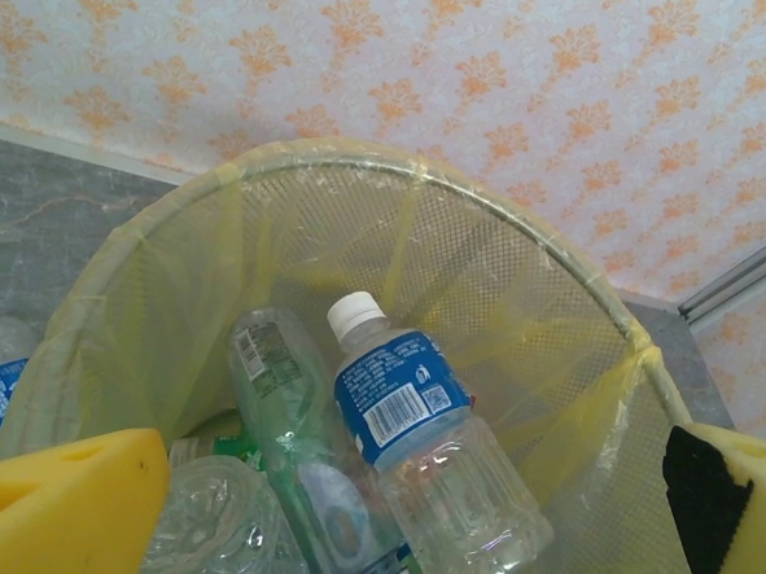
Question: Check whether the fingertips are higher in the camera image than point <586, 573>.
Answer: Yes.

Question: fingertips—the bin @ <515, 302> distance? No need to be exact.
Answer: It's 9 inches.

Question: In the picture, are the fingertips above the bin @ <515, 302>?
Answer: No.

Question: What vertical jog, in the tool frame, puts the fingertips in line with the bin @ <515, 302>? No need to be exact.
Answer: Move the gripper 3 inches down.

